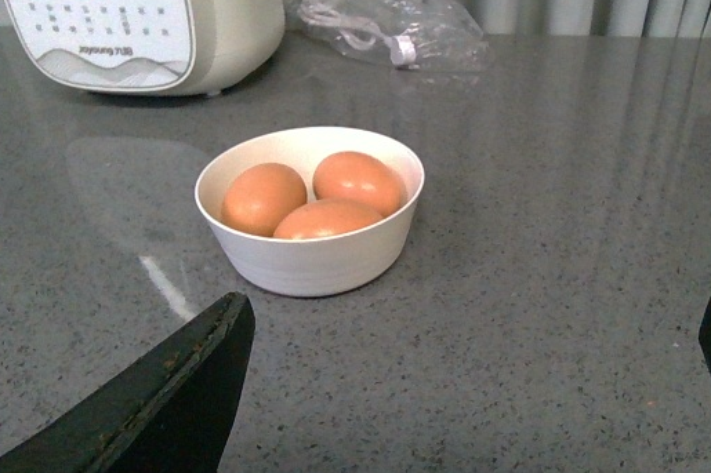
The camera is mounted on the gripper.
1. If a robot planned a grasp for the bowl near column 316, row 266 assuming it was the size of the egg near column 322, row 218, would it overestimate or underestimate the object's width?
underestimate
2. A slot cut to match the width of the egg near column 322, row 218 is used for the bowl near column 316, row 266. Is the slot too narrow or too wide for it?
too narrow
